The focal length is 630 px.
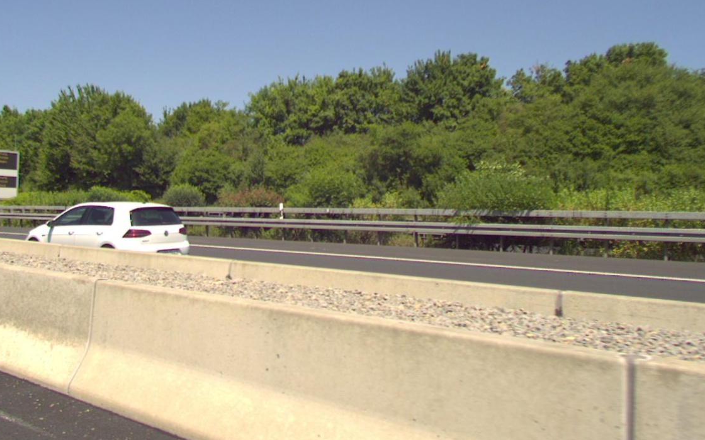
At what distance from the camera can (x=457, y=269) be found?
13877 millimetres

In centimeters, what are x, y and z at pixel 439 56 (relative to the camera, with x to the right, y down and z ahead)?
(687, -1284, 5188)

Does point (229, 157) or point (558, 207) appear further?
point (229, 157)

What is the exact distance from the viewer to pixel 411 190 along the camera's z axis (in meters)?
43.3

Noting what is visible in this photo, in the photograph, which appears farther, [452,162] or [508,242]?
[452,162]

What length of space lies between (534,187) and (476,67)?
32.8 m

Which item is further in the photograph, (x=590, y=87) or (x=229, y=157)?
(x=229, y=157)

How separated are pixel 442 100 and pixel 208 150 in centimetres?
2280

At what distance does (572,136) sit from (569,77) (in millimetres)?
10075

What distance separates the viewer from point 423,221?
67.2ft

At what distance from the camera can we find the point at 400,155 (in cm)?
4329

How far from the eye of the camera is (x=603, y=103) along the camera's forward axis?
42048 millimetres

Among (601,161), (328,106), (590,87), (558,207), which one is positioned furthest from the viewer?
(328,106)

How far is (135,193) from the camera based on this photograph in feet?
185

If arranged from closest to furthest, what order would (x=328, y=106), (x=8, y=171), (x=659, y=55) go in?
(x=659, y=55)
(x=328, y=106)
(x=8, y=171)

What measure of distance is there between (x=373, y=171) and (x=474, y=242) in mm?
25254

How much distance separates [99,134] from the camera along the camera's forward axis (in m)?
63.3

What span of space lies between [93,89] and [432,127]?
41.3 meters

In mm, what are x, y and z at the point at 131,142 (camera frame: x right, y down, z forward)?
(-20691, -7064, 56485)

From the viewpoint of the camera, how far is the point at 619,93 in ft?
139

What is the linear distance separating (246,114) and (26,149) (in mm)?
32357

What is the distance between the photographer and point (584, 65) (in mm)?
47959

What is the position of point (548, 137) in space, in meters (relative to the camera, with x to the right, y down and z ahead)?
(12.16, -5.15, 42.22)
